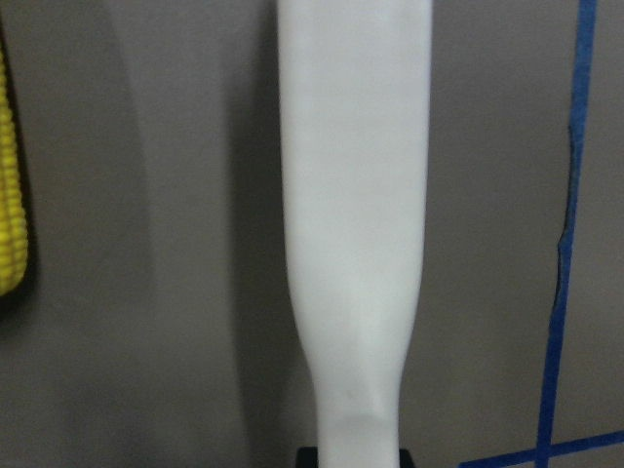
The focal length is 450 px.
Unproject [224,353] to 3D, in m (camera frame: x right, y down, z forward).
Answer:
(-0.046, 0.063, 0.234)

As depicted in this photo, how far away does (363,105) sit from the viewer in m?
0.10

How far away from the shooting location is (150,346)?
0.23m

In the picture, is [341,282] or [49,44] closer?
[341,282]

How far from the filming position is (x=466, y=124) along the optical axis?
222 millimetres

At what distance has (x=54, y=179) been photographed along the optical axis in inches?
7.80

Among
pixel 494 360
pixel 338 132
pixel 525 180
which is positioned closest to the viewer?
pixel 338 132

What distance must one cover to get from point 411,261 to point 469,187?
0.451ft

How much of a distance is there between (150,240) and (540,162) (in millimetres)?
200

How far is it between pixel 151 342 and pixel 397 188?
0.560ft

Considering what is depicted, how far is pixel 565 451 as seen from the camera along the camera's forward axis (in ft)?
0.95

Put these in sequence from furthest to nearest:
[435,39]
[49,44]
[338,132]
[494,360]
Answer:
[494,360]
[435,39]
[49,44]
[338,132]

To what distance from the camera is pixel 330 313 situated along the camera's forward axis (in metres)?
0.11

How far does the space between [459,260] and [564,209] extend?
6.3 centimetres

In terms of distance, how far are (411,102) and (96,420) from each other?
0.742 feet

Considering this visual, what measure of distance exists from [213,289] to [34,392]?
0.335 feet

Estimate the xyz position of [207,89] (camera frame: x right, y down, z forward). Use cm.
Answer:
(-4.7, -6.3, 19.9)

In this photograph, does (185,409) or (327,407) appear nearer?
(327,407)

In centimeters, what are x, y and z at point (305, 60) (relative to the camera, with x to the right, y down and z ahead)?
(-0.2, -3.8, 10.0)

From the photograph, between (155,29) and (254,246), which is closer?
(155,29)

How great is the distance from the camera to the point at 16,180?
0.609 feet

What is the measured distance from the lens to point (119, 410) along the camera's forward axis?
233 mm

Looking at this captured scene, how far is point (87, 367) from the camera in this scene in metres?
0.22
